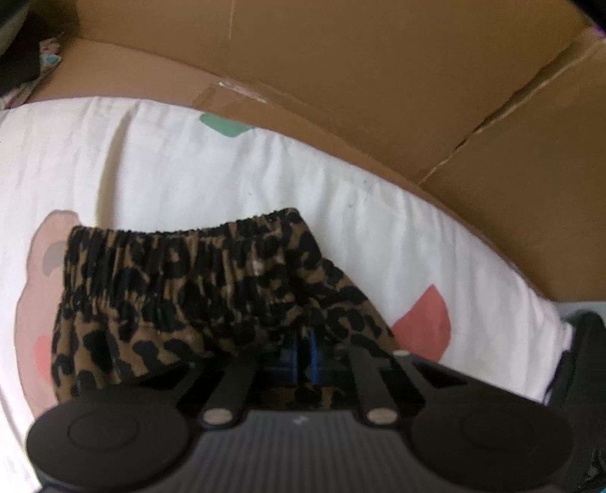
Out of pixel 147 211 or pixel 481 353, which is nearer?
pixel 147 211

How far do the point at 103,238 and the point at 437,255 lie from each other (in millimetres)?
227

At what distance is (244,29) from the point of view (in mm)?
173

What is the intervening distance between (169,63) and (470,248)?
342 millimetres

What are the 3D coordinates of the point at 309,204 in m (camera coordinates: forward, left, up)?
(0.189, -0.005, 0.043)

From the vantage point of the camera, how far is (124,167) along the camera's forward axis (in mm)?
159

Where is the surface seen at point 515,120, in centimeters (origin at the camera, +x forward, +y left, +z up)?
(13.6, -15.2, 10.4)

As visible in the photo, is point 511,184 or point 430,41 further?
point 511,184

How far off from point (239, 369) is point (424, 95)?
8.24 inches

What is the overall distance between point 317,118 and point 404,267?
13.7 centimetres

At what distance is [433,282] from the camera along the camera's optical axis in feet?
0.65

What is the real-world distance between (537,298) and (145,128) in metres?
0.38

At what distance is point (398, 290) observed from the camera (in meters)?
0.19

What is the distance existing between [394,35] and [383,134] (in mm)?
83

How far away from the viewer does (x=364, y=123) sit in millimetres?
201

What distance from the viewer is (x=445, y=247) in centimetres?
20.7

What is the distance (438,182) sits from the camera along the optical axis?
203mm

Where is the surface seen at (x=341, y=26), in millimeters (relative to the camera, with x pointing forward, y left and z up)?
(146, -29, 173)

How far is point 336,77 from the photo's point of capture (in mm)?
185

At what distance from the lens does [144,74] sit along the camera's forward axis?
0.653ft

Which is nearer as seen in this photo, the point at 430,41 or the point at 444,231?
the point at 430,41
